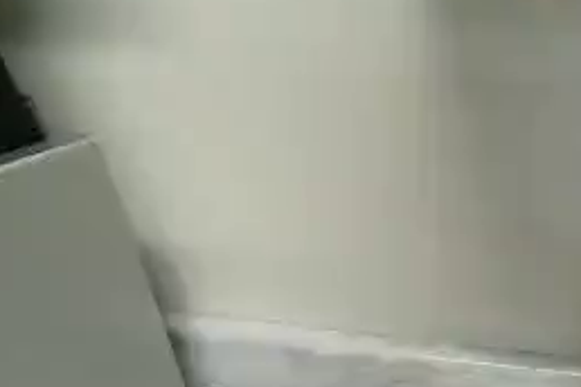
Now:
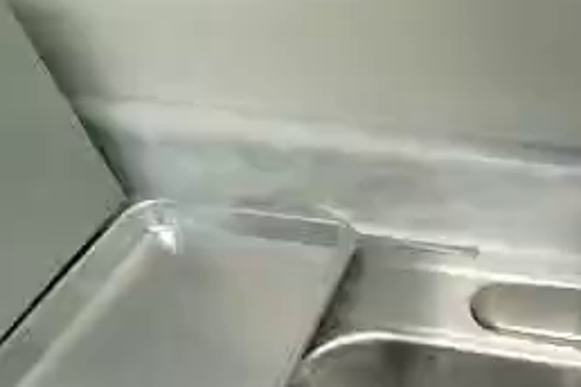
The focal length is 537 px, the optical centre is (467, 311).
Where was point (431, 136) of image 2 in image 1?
[443, 346]
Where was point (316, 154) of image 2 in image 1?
[350, 359]
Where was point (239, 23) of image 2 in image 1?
[303, 266]
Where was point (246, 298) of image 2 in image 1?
out of view
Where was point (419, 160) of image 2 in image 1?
[434, 365]
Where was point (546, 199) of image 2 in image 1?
out of view
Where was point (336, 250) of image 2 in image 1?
out of view
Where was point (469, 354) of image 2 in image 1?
out of view
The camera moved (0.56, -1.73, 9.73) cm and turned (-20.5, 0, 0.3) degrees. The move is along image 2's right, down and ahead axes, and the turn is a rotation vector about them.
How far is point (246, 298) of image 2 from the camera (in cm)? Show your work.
Same point in image 1: out of view, so can't triangulate
Depth by eye ~ 47.7 cm
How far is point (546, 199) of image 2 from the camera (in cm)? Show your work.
Same point in image 1: out of view, so can't triangulate
Depth by eye ~ 47.1 cm
